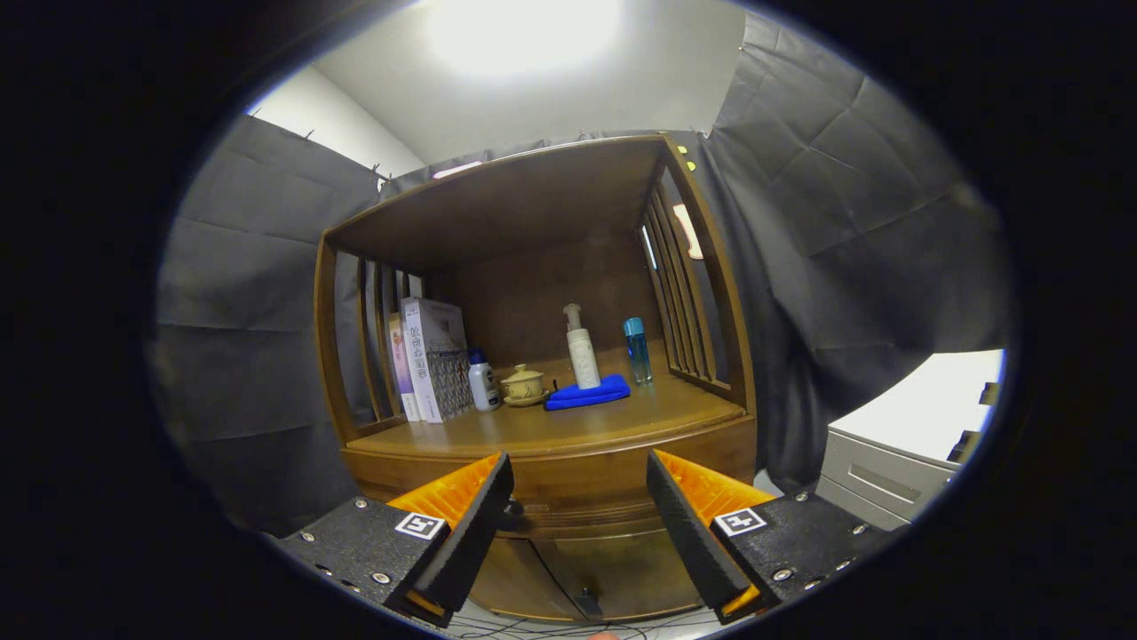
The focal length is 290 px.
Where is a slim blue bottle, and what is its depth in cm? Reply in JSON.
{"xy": [633, 325], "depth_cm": 53.0}
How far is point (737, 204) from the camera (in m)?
1.007
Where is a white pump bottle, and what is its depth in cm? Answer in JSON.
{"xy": [582, 354], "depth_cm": 54.8}
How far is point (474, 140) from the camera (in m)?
2.038
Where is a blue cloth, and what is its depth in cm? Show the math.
Position in the image: (614, 389)
Opposite edges: (545, 405), (626, 384)
Span in the image = √((626 − 545)² + (405 − 384)²) = 84 px
True span ≈ 13.7 cm
Distance = focal length × true span / span in the image = 290 × 13.7 / 84 = 47.3 cm
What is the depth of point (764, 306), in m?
0.978
